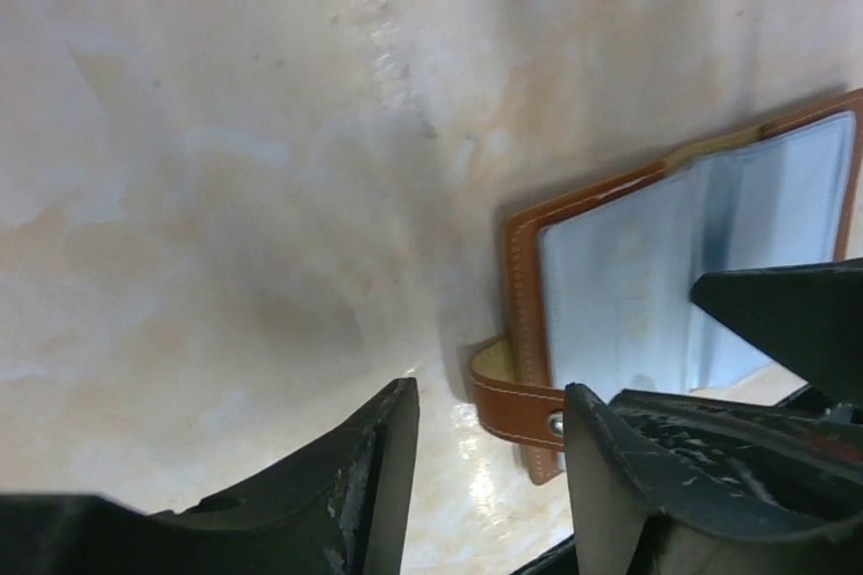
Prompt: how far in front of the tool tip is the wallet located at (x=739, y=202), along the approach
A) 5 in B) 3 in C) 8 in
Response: B) 3 in

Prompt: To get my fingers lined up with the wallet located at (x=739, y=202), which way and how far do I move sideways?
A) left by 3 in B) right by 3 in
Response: B) right by 3 in

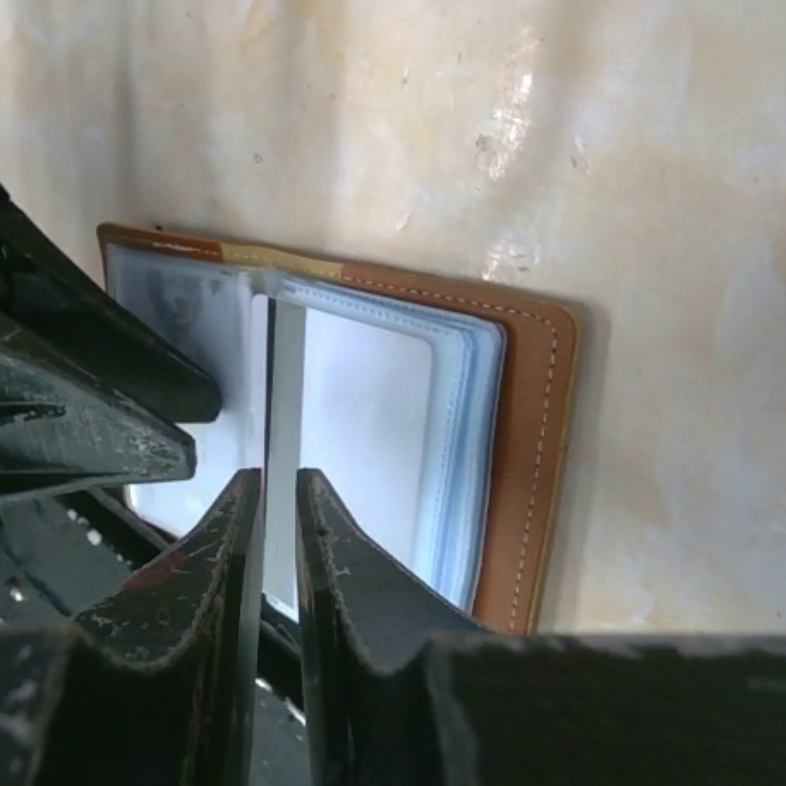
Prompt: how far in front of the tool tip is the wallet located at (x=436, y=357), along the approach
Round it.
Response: 1 in

